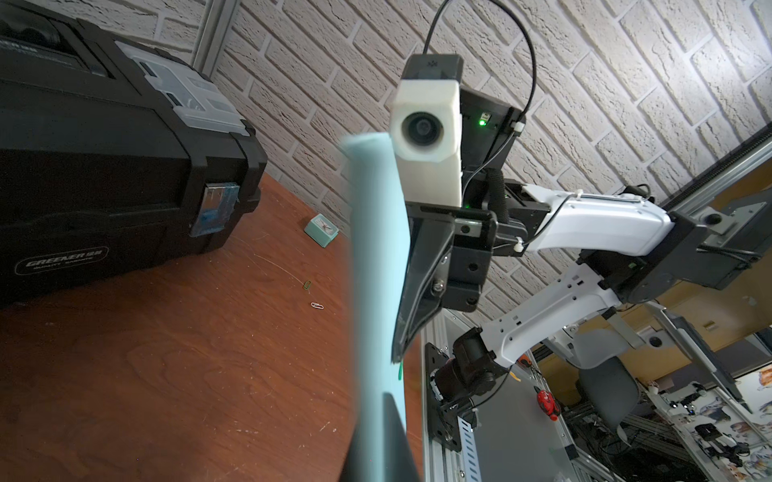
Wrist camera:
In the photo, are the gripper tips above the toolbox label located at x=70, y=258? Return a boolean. False
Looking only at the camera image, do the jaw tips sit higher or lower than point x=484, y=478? Higher
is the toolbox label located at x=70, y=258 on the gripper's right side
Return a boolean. False
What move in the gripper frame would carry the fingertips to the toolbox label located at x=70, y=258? Left 28.0 centimeters; down 3.0 centimeters; forward 15.3 centimeters
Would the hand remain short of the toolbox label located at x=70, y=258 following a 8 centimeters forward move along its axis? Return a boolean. True
